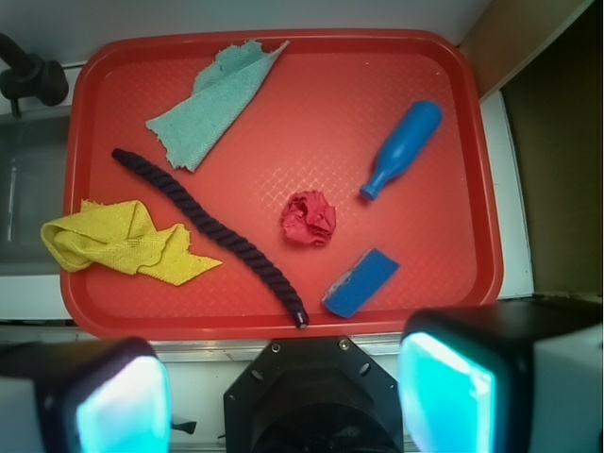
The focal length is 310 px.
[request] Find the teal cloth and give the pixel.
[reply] column 212, row 103
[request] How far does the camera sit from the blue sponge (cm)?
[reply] 26.5 cm
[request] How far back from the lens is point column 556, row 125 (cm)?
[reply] 24.7 cm
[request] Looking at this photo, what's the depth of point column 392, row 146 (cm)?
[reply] 27.6 cm
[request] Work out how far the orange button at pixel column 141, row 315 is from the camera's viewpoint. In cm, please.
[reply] The camera can't see the orange button from here.
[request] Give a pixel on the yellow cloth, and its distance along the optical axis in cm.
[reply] column 118, row 242, 26.3 cm
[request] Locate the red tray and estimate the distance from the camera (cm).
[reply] column 453, row 142, 30.2 cm
